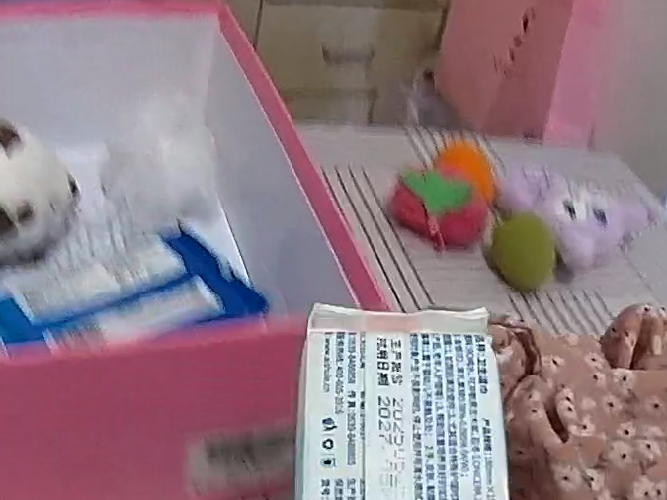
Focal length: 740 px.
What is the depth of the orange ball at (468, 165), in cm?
52.0
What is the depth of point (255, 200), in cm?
37.6
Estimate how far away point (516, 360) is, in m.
0.186
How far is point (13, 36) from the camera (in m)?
0.367
